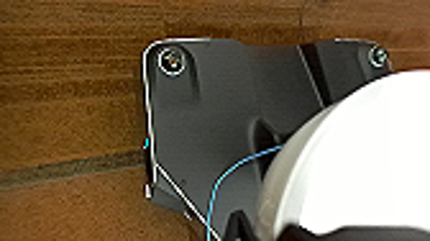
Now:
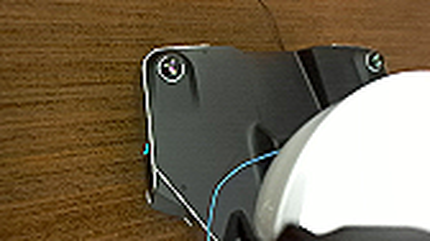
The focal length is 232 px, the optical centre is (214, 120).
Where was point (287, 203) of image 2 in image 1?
on the gripper
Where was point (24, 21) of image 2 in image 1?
out of view
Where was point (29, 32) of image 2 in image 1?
out of view
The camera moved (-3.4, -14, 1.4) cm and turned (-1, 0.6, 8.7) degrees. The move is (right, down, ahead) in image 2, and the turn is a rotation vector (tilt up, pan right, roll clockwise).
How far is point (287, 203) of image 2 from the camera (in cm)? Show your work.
In image 1: it moves with the camera, so can't triangulate
Depth by eye: about 11.8 cm
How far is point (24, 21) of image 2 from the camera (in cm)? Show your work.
In image 1: out of view, so can't triangulate
Depth by eye: about 67.6 cm
